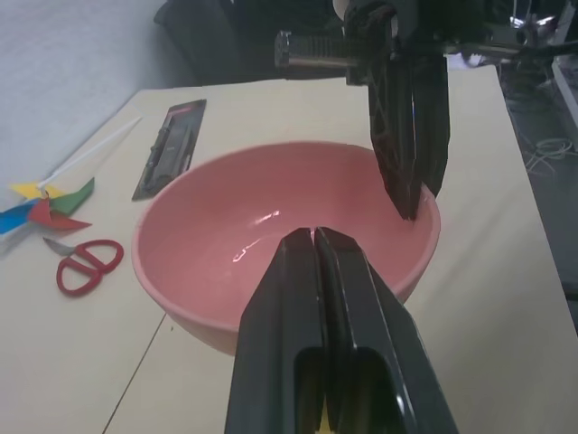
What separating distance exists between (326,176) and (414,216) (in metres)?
0.059

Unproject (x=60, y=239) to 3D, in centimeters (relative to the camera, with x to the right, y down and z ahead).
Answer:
(-31.2, 2.8, 48.1)

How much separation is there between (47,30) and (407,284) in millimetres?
784

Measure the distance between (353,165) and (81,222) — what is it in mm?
443

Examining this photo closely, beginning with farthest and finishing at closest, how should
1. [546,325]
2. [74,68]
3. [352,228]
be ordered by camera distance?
[74,68], [546,325], [352,228]

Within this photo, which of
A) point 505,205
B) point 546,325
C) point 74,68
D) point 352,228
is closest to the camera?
point 352,228

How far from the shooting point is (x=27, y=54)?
0.601m

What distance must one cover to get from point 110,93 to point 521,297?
0.801 meters

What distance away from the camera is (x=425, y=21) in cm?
13.4

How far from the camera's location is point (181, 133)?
62.6 centimetres

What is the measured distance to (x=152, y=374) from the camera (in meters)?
0.314

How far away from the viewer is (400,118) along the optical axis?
0.153 m

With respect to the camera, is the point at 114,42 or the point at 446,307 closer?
the point at 446,307

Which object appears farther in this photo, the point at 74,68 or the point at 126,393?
the point at 74,68

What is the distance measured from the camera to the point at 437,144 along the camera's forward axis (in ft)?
0.514

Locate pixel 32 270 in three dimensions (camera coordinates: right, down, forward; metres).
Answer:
(-0.327, 0.067, 0.449)

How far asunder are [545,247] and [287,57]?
0.312 meters

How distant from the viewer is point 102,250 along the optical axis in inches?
17.57

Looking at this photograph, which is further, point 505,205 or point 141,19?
point 141,19

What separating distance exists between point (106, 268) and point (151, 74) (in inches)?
23.02

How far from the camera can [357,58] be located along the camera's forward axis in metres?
0.164

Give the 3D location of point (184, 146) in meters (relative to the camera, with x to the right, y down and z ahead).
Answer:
(-0.172, -0.118, 0.587)

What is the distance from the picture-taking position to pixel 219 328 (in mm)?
110
